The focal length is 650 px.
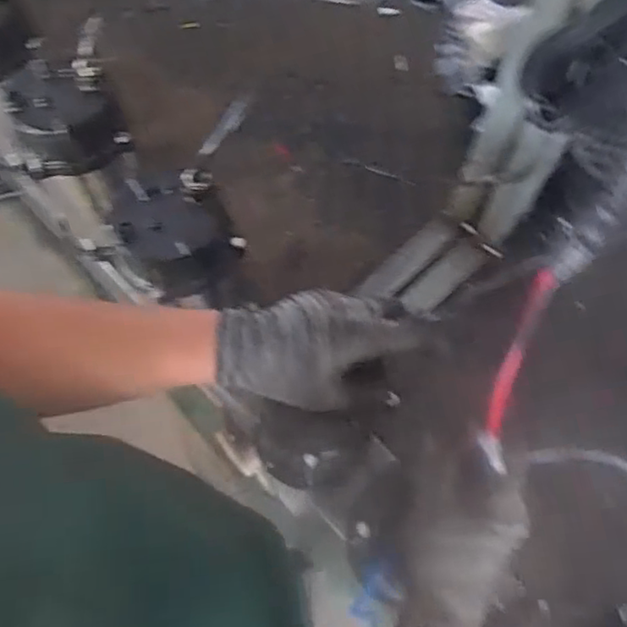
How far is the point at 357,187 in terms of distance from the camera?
0.951m

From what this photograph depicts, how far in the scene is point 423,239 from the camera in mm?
926

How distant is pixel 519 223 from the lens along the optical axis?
89.0cm

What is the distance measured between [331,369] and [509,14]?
677 mm

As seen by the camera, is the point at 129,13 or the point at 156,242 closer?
the point at 156,242

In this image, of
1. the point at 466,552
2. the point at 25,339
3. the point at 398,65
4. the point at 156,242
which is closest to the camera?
the point at 466,552

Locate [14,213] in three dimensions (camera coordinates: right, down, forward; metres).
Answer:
(-0.812, -0.272, 1.782)

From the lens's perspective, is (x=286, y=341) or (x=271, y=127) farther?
(x=271, y=127)

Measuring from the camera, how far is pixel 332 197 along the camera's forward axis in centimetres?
95.0

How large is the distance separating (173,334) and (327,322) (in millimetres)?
122

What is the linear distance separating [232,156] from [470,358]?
46.2 cm

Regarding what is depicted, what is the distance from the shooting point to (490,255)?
2.959ft

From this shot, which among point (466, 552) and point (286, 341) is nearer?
point (466, 552)

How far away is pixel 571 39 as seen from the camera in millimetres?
499

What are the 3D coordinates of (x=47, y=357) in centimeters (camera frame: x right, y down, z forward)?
(-19.8, 3.3, 49.2)

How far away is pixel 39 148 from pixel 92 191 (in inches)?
3.54

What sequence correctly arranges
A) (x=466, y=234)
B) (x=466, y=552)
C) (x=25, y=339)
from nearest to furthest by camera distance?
(x=466, y=552) < (x=25, y=339) < (x=466, y=234)

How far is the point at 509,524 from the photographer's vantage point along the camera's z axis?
1.465 feet

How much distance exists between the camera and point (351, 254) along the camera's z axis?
3.007ft

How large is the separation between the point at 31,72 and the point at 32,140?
0.246ft

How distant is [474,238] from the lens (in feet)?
3.048

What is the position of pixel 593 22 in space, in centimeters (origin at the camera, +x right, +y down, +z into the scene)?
(21.6, -22.5, 48.4)

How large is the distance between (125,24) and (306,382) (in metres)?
0.772
